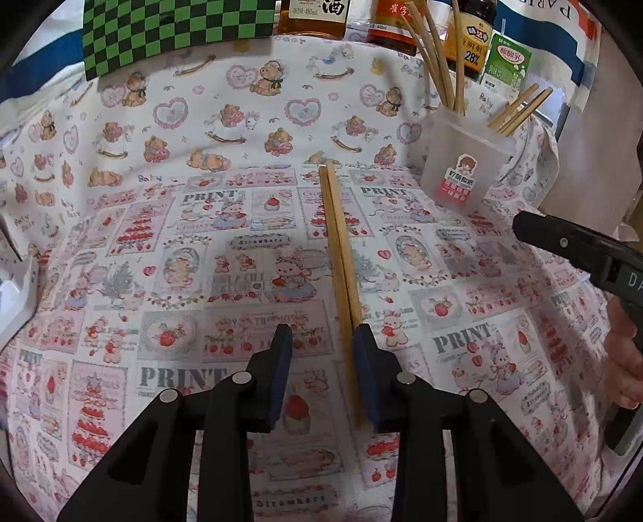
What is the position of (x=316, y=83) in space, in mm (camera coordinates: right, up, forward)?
(-3, 178, 190)

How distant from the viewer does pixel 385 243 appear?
0.624 feet

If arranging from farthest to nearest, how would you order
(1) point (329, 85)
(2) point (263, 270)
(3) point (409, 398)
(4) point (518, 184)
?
(4) point (518, 184), (1) point (329, 85), (2) point (263, 270), (3) point (409, 398)

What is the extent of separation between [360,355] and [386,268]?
87 millimetres

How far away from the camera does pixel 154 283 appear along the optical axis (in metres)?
0.142

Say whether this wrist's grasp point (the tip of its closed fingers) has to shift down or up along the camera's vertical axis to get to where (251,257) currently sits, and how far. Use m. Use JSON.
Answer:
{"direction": "up", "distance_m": 0.042}

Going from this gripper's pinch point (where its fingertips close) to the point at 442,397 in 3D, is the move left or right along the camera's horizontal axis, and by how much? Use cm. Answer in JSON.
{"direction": "right", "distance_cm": 3.9}

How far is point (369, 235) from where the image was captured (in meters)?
0.194

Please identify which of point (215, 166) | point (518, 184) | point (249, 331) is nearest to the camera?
point (249, 331)

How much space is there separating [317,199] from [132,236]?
0.171 meters

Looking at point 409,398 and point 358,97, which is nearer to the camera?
point 409,398

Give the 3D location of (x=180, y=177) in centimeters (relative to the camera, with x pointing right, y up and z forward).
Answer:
(-15.4, 10.0, 22.7)

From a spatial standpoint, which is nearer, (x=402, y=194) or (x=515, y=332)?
(x=515, y=332)

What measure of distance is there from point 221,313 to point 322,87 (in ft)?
0.721

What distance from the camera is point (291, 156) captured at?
0.820 feet

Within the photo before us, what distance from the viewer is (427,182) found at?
246 mm

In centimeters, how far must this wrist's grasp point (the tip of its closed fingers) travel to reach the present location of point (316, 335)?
0.5

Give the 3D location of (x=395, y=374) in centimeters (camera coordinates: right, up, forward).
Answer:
(2.6, -3.7, 7.8)

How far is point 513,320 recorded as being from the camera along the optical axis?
15.2 cm

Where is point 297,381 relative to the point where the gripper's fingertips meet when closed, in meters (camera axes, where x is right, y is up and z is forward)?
(-0.011, -0.023, -0.014)

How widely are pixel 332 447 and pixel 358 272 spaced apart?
0.367 feet

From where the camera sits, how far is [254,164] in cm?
24.8

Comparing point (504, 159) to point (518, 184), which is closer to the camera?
point (504, 159)

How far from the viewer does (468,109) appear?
0.227 meters

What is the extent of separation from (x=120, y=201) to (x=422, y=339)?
310mm

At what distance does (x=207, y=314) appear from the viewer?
13.4 cm

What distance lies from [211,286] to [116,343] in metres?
0.077
